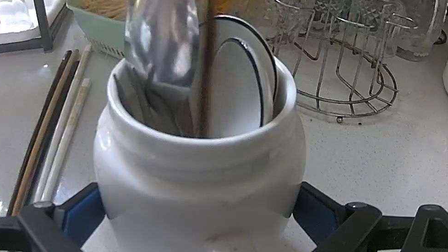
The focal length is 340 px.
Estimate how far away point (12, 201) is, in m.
0.215
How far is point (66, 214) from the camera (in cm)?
9.1
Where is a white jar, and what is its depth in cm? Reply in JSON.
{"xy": [180, 199], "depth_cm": 8.7}
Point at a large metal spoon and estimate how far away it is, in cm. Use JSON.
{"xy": [162, 22], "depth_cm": 9.3}
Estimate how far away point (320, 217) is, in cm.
9.8
